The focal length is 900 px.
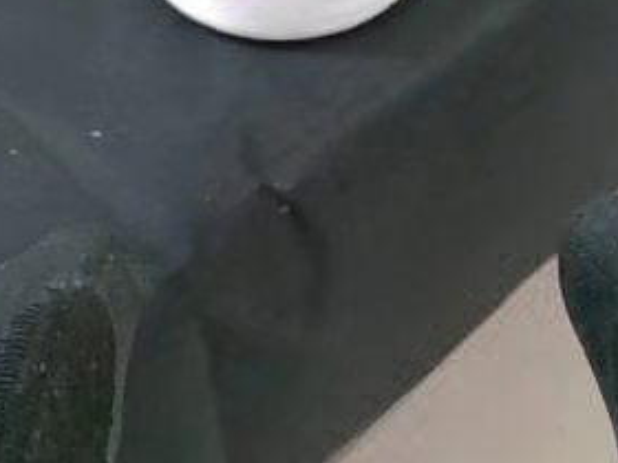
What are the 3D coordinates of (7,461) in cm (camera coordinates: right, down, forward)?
(-2.2, 1.7, 6.8)

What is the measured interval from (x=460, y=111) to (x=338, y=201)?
0.123ft

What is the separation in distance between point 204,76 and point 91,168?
1.24 inches

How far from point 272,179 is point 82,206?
0.035 meters

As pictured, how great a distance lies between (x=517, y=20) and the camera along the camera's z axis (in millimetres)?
194

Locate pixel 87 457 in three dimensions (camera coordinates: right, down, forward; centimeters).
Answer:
(-2.0, 2.0, 8.1)

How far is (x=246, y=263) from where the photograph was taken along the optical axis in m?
0.169

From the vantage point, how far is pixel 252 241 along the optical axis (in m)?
0.169

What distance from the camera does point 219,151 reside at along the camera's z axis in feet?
0.567

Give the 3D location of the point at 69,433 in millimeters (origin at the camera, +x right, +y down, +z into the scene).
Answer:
(-20, 17, 78)

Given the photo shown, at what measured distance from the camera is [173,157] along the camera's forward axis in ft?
0.563

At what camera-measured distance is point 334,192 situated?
17.7 centimetres

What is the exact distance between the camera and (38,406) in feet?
0.241

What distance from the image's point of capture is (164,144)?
0.173m

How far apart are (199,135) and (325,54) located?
0.110 ft

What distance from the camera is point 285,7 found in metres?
0.176
